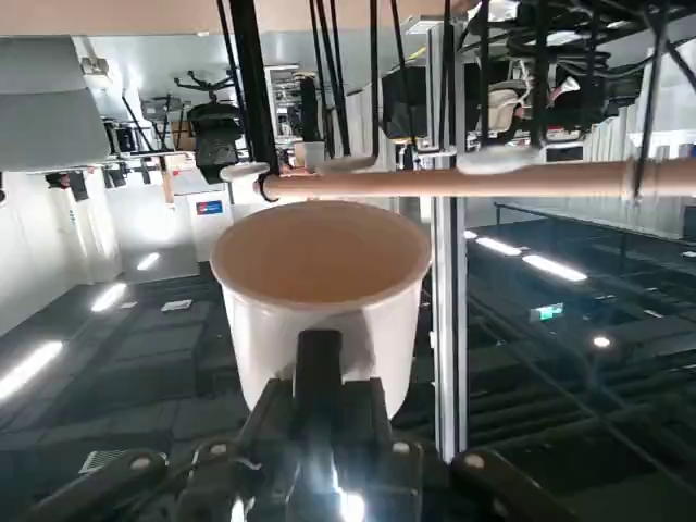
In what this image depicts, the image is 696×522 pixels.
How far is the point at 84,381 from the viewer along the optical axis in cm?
456.6

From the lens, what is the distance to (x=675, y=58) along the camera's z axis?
12.88 inches

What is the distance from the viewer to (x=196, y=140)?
15.067 ft

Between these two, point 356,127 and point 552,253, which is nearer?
point 356,127

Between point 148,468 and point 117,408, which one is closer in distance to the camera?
point 148,468

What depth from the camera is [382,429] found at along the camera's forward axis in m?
0.110

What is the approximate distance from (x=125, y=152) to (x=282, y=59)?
317.2cm

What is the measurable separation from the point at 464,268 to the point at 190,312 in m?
5.834

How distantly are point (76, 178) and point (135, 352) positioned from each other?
2947 millimetres

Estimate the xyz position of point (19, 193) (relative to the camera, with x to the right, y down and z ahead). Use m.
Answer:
(-4.587, -1.002, 5.752)

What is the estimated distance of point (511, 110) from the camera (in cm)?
440.1

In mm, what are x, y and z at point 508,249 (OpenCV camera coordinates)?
(2243, -228, 6001)

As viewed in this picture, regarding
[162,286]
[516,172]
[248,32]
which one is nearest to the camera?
[516,172]

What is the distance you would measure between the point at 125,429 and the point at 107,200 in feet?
12.997

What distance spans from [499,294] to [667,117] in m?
5.282

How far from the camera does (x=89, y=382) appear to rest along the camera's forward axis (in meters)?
4.541

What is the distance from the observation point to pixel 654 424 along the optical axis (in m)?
3.325

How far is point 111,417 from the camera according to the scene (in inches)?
158.41

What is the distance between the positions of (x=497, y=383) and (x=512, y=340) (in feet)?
2.565

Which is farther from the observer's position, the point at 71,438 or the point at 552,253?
the point at 552,253

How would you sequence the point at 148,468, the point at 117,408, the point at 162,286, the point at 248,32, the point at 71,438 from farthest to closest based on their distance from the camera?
the point at 162,286
the point at 117,408
the point at 71,438
the point at 248,32
the point at 148,468

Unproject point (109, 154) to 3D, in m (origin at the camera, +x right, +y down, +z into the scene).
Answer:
(-0.873, -0.399, 1.506)

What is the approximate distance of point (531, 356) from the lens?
4374 mm
